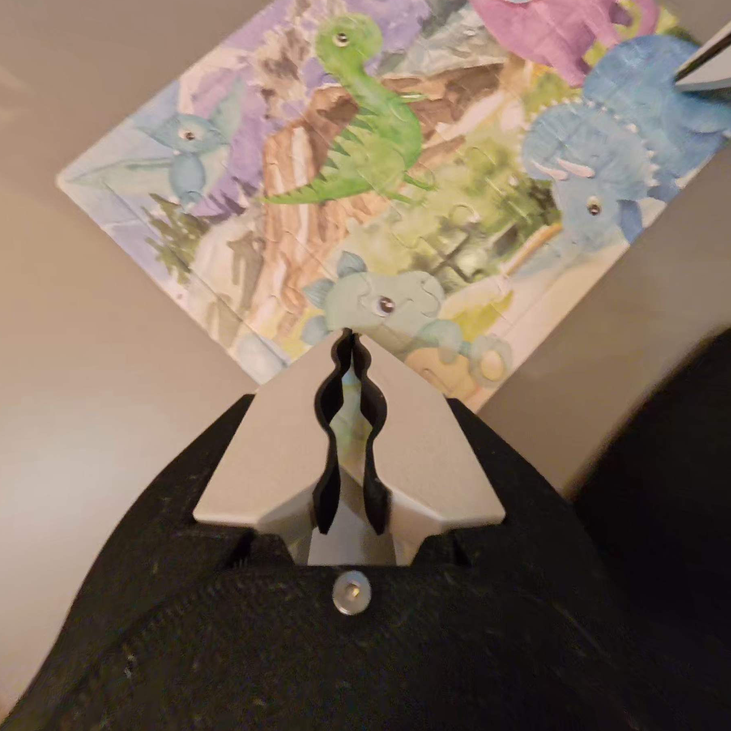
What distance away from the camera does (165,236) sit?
150mm

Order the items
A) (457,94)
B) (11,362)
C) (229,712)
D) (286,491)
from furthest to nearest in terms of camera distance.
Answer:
(457,94), (11,362), (286,491), (229,712)

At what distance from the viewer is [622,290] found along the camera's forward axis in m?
0.173

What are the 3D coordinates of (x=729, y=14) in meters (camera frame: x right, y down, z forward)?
(0.206, -0.198, 0.194)

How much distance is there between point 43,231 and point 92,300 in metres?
0.039

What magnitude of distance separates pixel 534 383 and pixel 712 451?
0.255 ft

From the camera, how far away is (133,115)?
0.505ft

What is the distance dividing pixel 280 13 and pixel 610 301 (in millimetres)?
222

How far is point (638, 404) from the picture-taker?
0.551 ft

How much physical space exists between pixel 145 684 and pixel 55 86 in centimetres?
23.5

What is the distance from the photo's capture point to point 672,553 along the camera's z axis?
0.133 m

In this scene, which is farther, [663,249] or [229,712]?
[663,249]

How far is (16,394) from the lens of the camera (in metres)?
0.137

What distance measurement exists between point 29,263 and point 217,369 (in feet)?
0.313

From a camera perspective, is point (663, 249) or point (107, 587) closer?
point (107, 587)

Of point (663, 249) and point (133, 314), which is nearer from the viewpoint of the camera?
point (133, 314)

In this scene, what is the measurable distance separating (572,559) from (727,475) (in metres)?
0.142

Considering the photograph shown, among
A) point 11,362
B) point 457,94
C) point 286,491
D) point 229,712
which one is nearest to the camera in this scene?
point 229,712

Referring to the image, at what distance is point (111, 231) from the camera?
0.486 ft

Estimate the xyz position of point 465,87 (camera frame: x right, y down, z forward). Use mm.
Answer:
(51, -144, 174)

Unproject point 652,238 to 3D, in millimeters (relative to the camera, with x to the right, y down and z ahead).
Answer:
(150, -66, 177)

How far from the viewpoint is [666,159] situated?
182mm

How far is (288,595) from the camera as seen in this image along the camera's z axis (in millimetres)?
49
